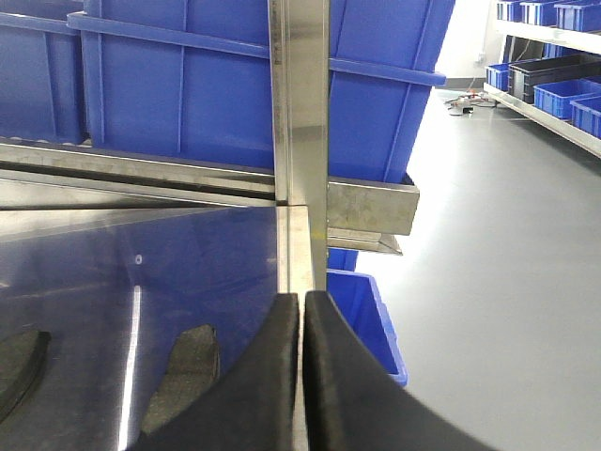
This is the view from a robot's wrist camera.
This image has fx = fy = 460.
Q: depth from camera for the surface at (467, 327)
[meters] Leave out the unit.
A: 1.7
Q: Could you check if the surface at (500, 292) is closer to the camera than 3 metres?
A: Yep
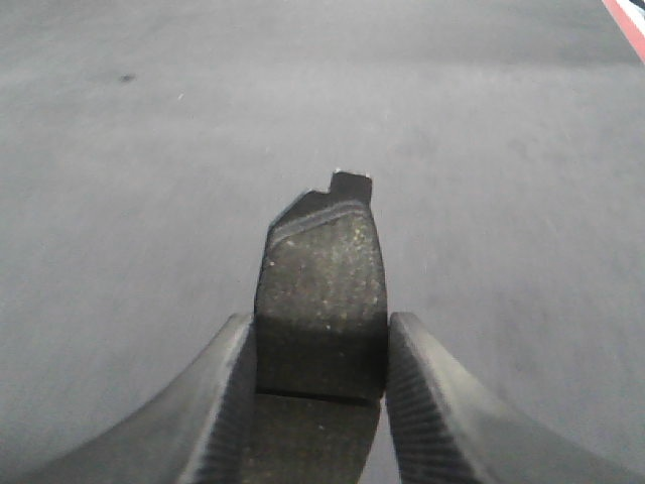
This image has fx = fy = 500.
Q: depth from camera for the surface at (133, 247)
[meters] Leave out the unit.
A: 0.4
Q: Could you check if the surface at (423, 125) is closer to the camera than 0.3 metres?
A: Nope
